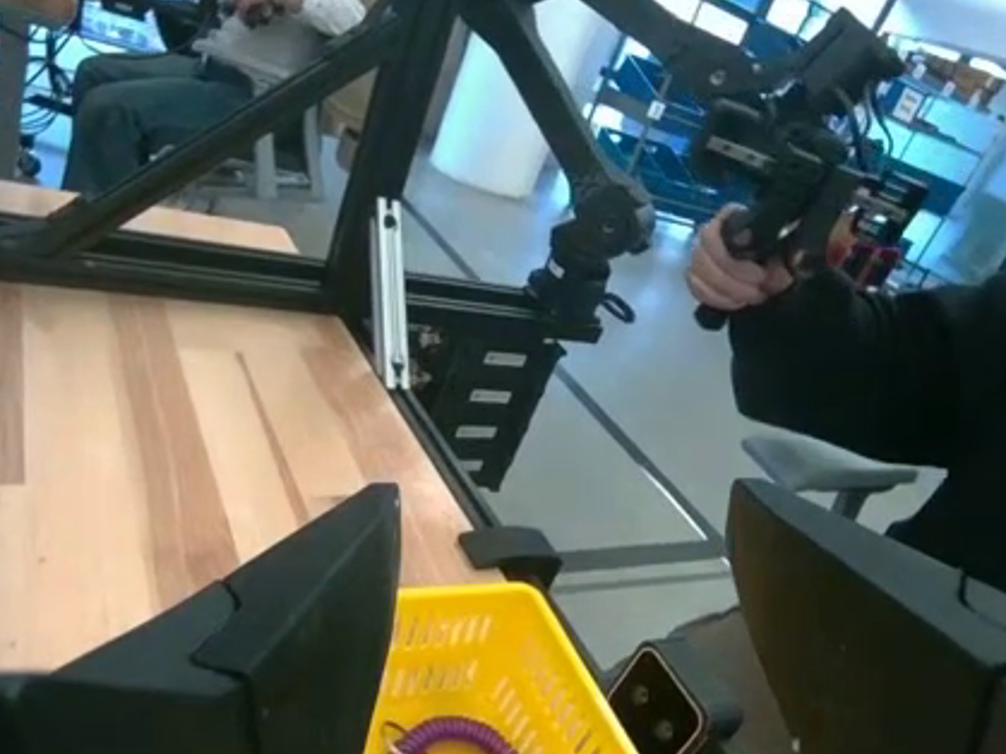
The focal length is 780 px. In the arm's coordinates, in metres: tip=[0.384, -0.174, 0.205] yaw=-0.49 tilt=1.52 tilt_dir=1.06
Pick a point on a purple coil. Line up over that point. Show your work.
Purple coil: pixel (438, 731)
Where the gripper would land: below the picture
Error right in the picture: about 0.028 m
Error up in the picture: about 0.144 m
Picture right, in the arm's axes = (cos(yaw), sin(yaw)) = (cos(-0.49), sin(-0.49)) = (0.882, -0.471)
Picture up, in the arm's axes = (-sin(yaw), cos(yaw)) = (0.471, 0.882)
Move = error right * picture right + error up * picture up = 0.028 * (0.882, -0.471) + 0.144 * (0.471, 0.882) = (0.093, 0.114) m
Target = tip + move = (0.384, -0.174) + (0.093, 0.114) = (0.477, -0.060) m
Distance to move = sqrt(0.093^2 + 0.114^2) = 0.147 m
Lined up before the move (within 0.02 m)? 0.147 >= 0.02, so no
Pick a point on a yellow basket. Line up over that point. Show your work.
Yellow basket: pixel (486, 663)
Where the gripper would land: below the picture
Error right in the picture: about 0.044 m
Error up in the picture: about 0.175 m
Picture right, in the arm's axes = (cos(yaw), sin(yaw)) = (cos(-0.49), sin(-0.49)) = (0.882, -0.471)
Picture up, in the arm's axes = (-sin(yaw), cos(yaw)) = (0.471, 0.882)
Move = error right * picture right + error up * picture up = 0.044 * (0.882, -0.471) + 0.175 * (0.471, 0.882) = (0.121, 0.134) m
Target = tip + move = (0.384, -0.174) + (0.121, 0.134) = (0.505, -0.040) m
Distance to move = sqrt(0.121^2 + 0.134^2) = 0.181 m
Lined up before the move (within 0.02 m)? 0.181 >= 0.02, so no
